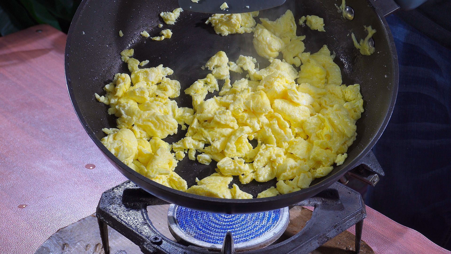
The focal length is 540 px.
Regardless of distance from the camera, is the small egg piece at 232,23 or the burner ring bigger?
burner ring
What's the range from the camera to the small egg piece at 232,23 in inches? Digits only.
23.1
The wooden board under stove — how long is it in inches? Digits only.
12.6
